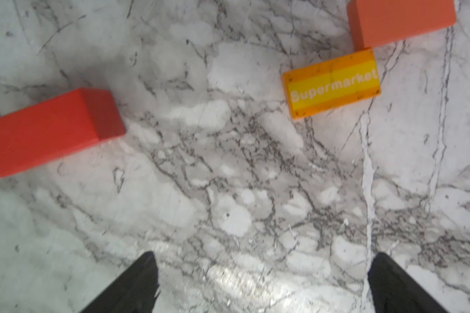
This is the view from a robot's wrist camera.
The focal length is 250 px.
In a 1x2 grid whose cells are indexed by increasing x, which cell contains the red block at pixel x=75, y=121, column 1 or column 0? column 0
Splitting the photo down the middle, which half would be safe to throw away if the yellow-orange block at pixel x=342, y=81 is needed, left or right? left
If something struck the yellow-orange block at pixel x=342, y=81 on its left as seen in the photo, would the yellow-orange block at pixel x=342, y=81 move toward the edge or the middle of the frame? the edge
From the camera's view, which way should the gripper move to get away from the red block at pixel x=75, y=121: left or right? right
